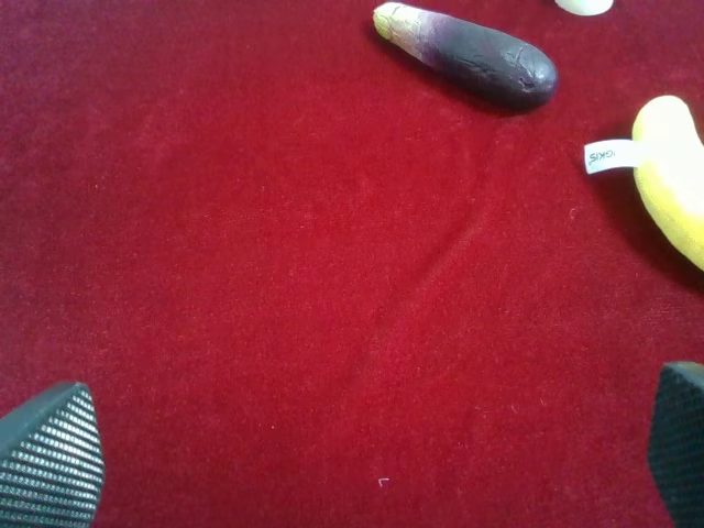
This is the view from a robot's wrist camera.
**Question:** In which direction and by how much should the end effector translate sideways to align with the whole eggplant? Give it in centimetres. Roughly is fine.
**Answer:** Right by 8 cm

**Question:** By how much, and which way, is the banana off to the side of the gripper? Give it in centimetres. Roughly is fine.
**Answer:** Right by 20 cm

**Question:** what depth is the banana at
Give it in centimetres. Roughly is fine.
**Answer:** 43 cm

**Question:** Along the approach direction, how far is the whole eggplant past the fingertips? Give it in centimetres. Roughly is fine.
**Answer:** 39 cm

